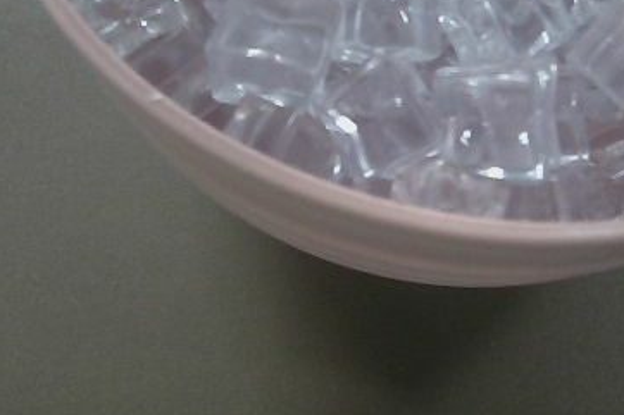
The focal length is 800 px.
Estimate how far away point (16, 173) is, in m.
0.22
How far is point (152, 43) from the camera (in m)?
0.16
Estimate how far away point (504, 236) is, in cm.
12.5
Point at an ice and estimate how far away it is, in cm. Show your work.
Location: (268, 49)
Opposite edges: (207, 39), (329, 57)
Size in pixels = √((329 - 207)² + (57 - 39)²) = 123 px
Physical size ≈ 2.7 cm
Distance from the camera = focal length · physical size / size in pixels = 800 · 2.7 / 123 = 17.6 cm
